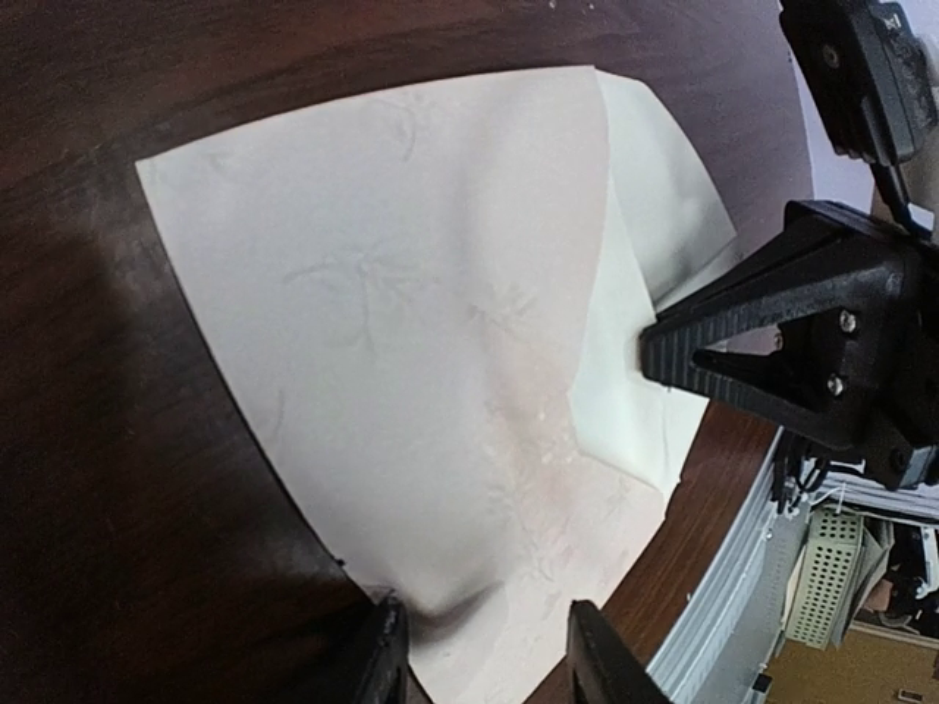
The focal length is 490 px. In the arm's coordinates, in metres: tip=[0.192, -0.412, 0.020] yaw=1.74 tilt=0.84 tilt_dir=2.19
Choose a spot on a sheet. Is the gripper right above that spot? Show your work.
Sheet: pixel (392, 255)
Spot straight below the gripper: (440, 595)
Gap right in the picture ≈ -0.012 m
Gap up in the picture ≈ 0.074 m
Picture right, in the arm's axes = (cos(yaw), sin(yaw)) = (cos(1.74), sin(1.74)) = (-0.168, 0.986)
Picture up, in the arm's axes = (-sin(yaw), cos(yaw)) = (-0.986, -0.168)
Move = gap right * picture right + gap up * picture up = -0.012 * (-0.168, 0.986) + 0.074 * (-0.986, -0.168) = (-0.071, -0.024) m
Target = tip + move = (0.192, -0.412) + (-0.071, -0.024) = (0.121, -0.436) m
Length of the move = sqrt((-0.071)^2 + (-0.024)^2) = 0.075 m
Lined up (within 0.02 m)? 0.075 >= 0.02, so no
